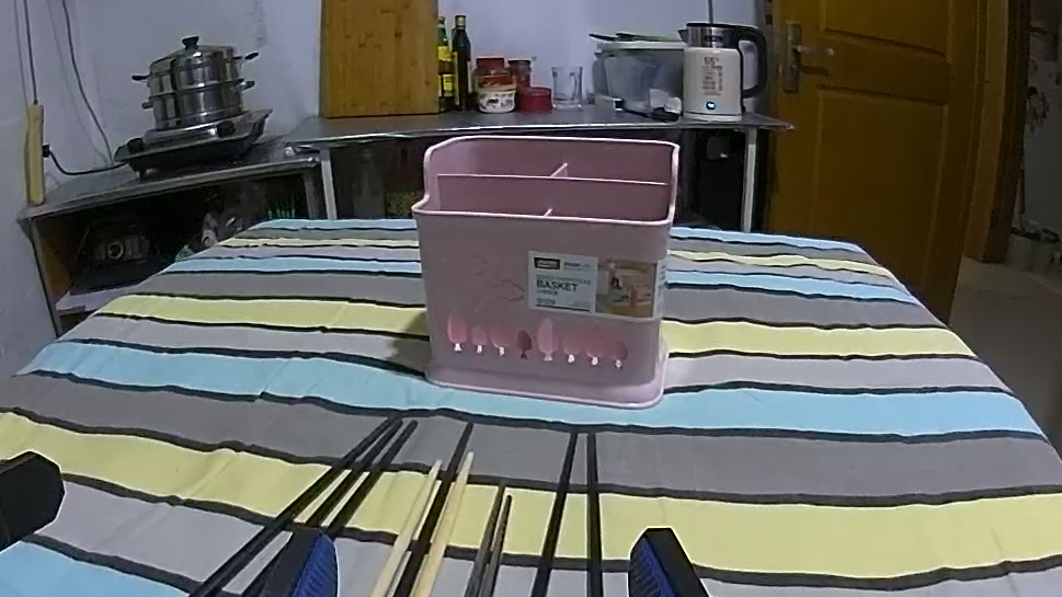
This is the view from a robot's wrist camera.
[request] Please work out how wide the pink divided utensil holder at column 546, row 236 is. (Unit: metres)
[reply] 0.138m wide.
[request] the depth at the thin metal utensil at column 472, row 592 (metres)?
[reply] It's 0.268m away.
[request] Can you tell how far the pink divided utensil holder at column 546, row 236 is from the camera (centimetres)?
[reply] 35.6cm from the camera.
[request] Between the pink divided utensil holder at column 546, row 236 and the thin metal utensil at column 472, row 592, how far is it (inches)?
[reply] My estimate is 7.5in.
